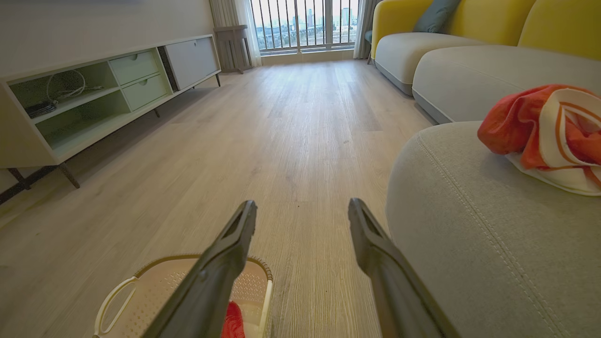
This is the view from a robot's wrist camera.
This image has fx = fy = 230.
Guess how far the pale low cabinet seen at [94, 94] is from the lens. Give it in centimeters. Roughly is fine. I'd estimate 120 cm.
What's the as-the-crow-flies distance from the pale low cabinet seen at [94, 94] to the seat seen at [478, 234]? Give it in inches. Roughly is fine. roughly 66 in
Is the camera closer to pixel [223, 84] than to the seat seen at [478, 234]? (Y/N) N
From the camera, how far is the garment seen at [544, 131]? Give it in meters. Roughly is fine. Around 0.24 m.
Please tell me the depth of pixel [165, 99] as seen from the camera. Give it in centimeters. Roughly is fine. Roughly 172 cm from the viewpoint.
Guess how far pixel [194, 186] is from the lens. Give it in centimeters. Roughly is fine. About 103 cm from the camera.
